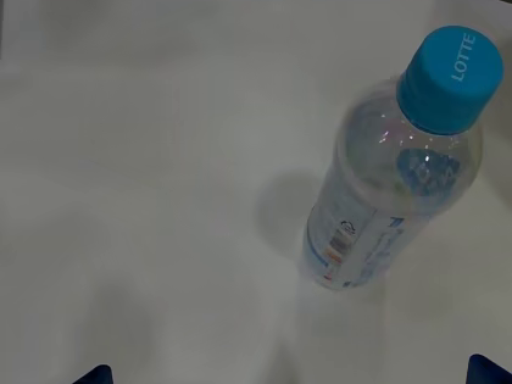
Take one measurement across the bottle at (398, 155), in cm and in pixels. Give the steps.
Physical size ≈ 5.9 cm
Edges: (351, 109), (449, 206)
Size in the image = √((449 - 351)² + (206 - 109)²) = 138 px
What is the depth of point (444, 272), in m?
0.360
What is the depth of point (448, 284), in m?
0.357
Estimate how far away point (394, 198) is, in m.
0.201
